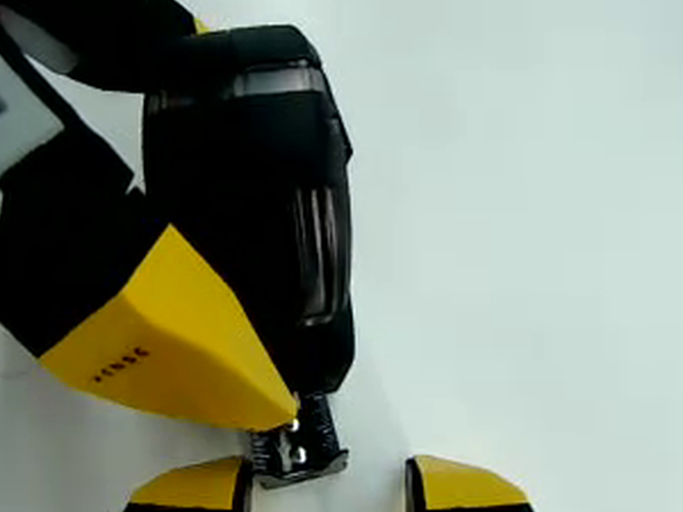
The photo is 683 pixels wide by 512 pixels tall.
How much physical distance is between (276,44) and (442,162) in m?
0.122

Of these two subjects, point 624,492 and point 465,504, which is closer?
point 465,504

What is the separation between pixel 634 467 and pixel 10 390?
21.6 centimetres

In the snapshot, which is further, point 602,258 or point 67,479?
point 602,258

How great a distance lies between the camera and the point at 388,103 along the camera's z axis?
0.228 meters

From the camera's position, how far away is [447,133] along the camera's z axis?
21.9 cm

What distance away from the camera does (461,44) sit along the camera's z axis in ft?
0.884

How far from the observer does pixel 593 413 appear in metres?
0.144

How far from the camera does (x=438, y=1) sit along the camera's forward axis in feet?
1.003

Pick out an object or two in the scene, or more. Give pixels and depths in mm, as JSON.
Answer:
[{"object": "case", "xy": [260, 194], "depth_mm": 95}]

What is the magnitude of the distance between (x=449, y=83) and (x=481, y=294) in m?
0.131

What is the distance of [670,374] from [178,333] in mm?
177

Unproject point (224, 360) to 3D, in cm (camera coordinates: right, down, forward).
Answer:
(-1.9, 1.7, 7.5)

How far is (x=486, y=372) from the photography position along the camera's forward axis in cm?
15.2

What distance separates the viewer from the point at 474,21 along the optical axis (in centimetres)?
29.1

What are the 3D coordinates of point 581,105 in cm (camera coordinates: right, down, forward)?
(13.9, -8.5, 24.4)

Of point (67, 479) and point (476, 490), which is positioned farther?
point (67, 479)

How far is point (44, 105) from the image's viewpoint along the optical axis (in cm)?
6.0
